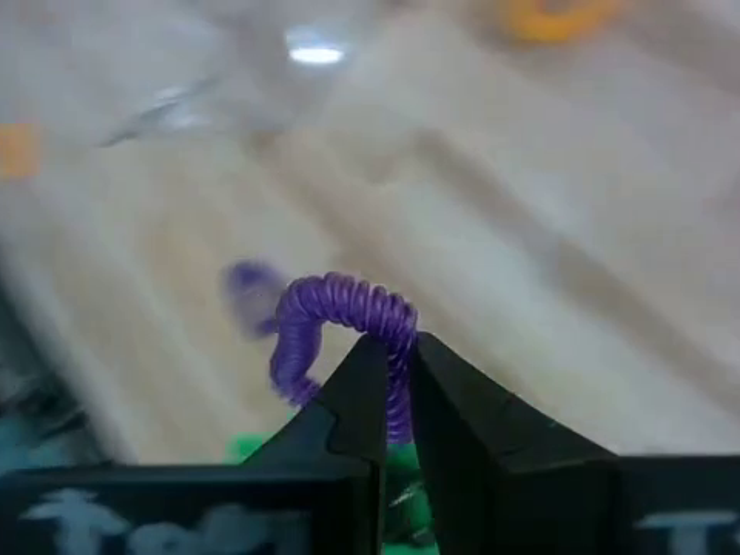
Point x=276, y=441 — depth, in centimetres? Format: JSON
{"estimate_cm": 6.3}
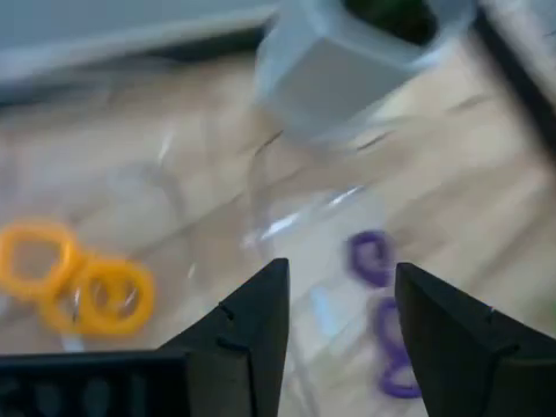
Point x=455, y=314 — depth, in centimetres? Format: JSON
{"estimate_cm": 7.0}
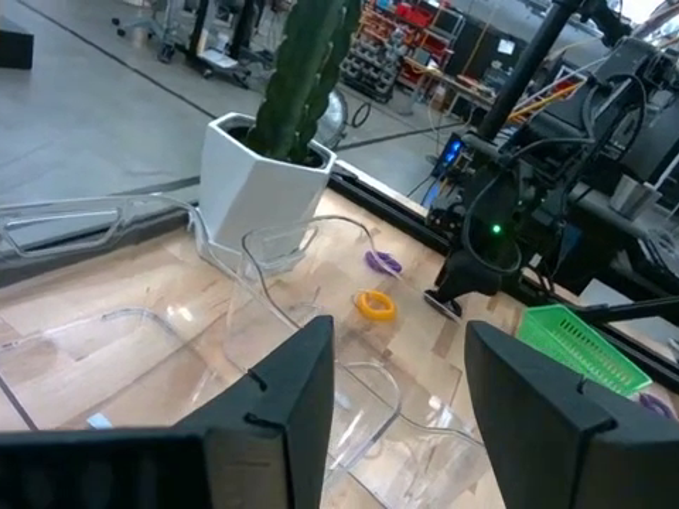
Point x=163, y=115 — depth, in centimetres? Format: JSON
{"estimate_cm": 274.5}
